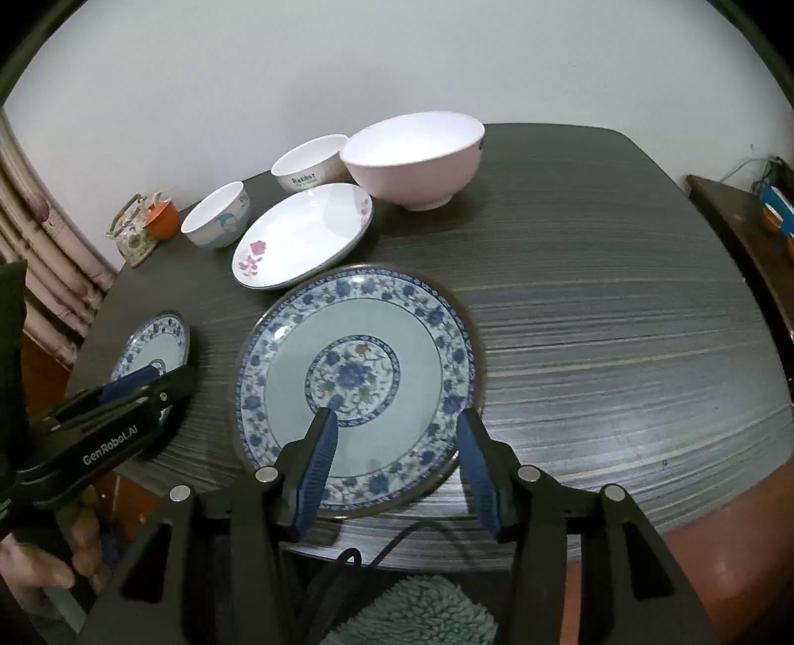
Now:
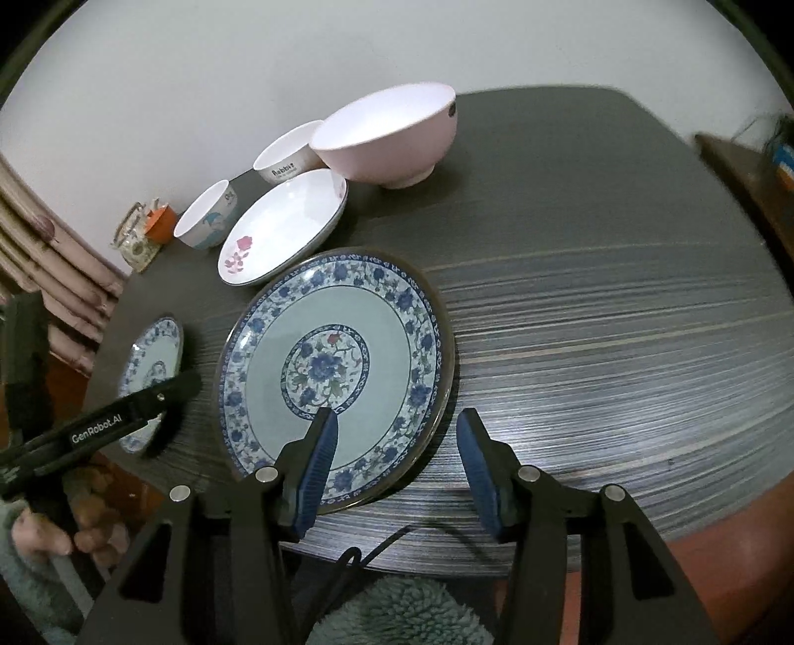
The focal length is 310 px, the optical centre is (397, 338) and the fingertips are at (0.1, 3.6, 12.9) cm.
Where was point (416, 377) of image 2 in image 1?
[449, 387]
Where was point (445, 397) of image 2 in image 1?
[479, 406]
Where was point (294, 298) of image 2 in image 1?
[318, 307]
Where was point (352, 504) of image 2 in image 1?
[389, 506]
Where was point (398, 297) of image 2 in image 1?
[428, 313]
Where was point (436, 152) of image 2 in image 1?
[461, 181]
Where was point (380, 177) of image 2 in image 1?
[407, 198]
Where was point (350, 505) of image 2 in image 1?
[387, 507]
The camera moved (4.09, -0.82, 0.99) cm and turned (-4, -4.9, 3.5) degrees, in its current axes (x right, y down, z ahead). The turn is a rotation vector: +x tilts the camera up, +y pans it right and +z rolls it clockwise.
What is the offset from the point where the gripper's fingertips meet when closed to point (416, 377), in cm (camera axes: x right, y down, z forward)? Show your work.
Same point in image 1: (449, 387)
Lens distortion: small
Corrected for the turn = (449, 387) rotated by (4, 4.9, -3.5) degrees = (478, 362)
Parallax in x = 478 - 416 = 62 px
Pixels from centre = 478 - 397 = 81 px
Depth = (focal length * move right - pixels from centre * move ahead) / parallax = (310 * 4.09 - 81 * 0.99) / 62 = (1267.9 - 80.19) / 62 = 1187.71 / 62 = 19.2 cm
Right of the camera = (x - centre x) * depth / focal length = (416 - 397) * 19.2 / 310 = 1.2 cm
Down from the camera = (y - centre y) * depth / focal length = (377 - 338) * 19.2 / 310 = 2.4 cm
From the fingertips = (right, down, depth) - fingertips = (1.2, 2.4, 19.2) - (0.1, 3.6, 12.9) = (1.1, -1.2, 6.3) cm
If I closed now, would that point be between the fingertips? no
